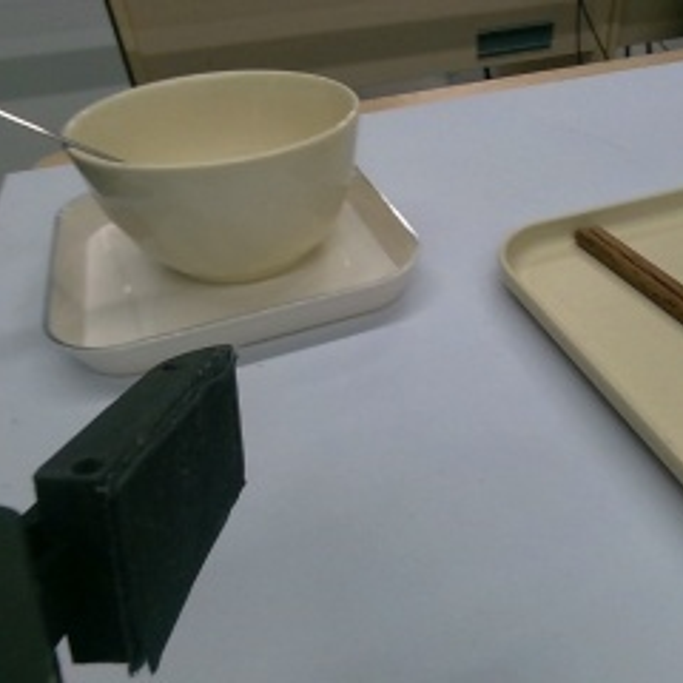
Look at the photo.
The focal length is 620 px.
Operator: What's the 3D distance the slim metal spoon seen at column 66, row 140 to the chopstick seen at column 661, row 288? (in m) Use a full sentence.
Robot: Taking depth into account, the slim metal spoon seen at column 66, row 140 and the chopstick seen at column 661, row 288 are 0.243 m apart.
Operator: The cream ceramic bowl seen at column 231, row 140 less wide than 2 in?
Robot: no
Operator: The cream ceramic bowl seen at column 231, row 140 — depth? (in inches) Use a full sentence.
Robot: In this image, the depth of the cream ceramic bowl seen at column 231, row 140 is roughly 12.4 in.
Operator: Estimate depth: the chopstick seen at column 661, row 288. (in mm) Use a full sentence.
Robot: The chopstick seen at column 661, row 288 is at a depth of 251 mm.
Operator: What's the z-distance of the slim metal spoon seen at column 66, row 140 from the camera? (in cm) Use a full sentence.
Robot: The slim metal spoon seen at column 66, row 140 appears at a camera distance of 23.9 cm.
